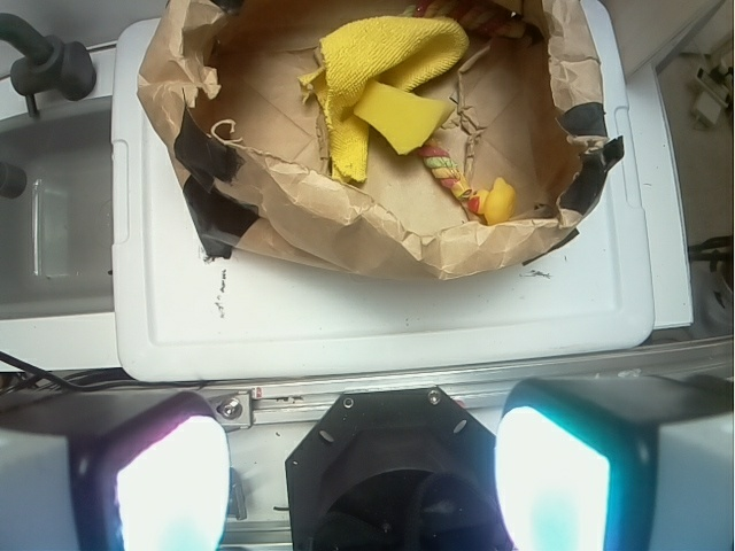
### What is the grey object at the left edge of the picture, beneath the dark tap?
A sink basin

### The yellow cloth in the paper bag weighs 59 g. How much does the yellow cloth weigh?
59 g

### Tell me the distance from the viewpoint to the white plastic lid at (346, 323). (Unit: mm) Roughly is fine.
approx. 287 mm

### Along the viewing direction, how far away is the spot at (722, 334), in mm? Roughly is fine.
approx. 289 mm

### Find the difference in distance from the camera, the small yellow rubber duck at (500, 201) versus the crumpled brown paper bag at (346, 224). (Unit: mm) Roughly is fine.
approx. 89 mm

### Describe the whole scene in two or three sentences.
An open brown paper bag patched with black tape rests on a white plastic surface, with a yellow cloth, a yellow sponge-like piece and a colourful rope inside it. A grey sink with a dark tap is to the left. Two gripper fingers with brightly glowing faces and a black plate between them fill the bottom of the view.

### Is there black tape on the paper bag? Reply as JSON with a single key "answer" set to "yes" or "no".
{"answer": "yes"}

